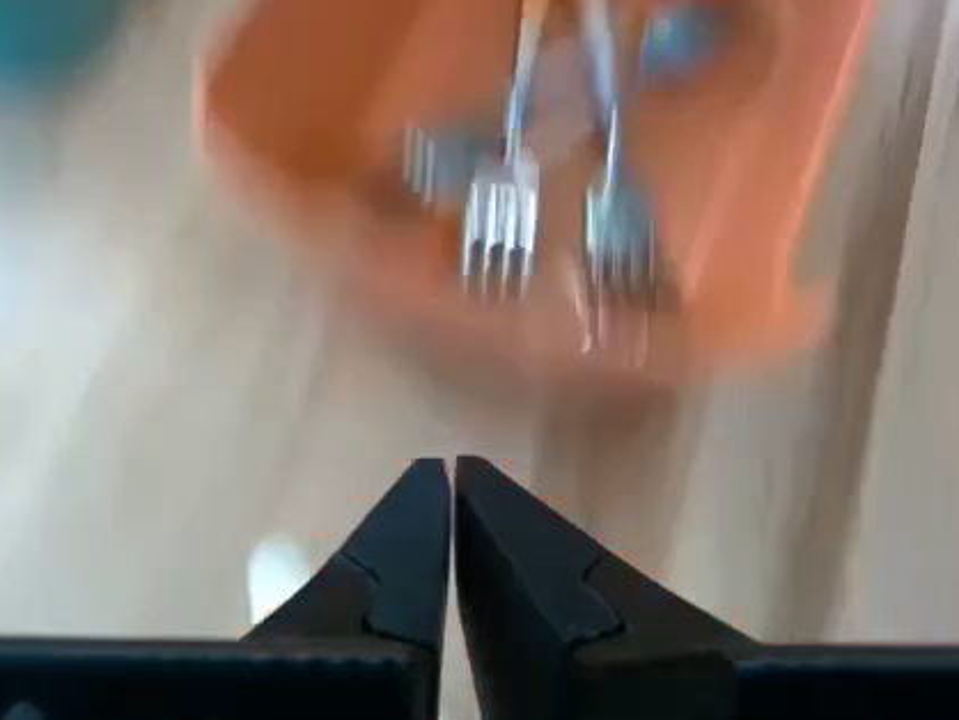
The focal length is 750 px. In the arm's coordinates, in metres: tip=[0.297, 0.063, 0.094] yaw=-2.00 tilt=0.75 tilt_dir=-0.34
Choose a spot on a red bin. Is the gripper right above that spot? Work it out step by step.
Red bin: pixel (336, 218)
Where the gripper would land: (458, 578)
Error right in the picture ≈ -0.034 m
Error up in the picture ≈ 0.110 m
Picture right, in the arm's axes = (cos(yaw), sin(yaw)) = (cos(-2.00), sin(-2.00)) = (-0.416, -0.909)
Picture up, in the arm's axes = (-sin(yaw), cos(yaw)) = (0.909, -0.416)
Move = error right × picture right + error up × picture up = -0.034 × (-0.416, -0.909) + 0.110 × (0.909, -0.416) = (0.114, -0.015) m
Target = tip + move = (0.297, 0.063) + (0.114, -0.015) = (0.411, 0.048) m
Length of the move = √(0.114² + (-0.015)²) = 0.115 m
Lined up (within 0.02 m)? 0.115 ≥ 0.02, so no
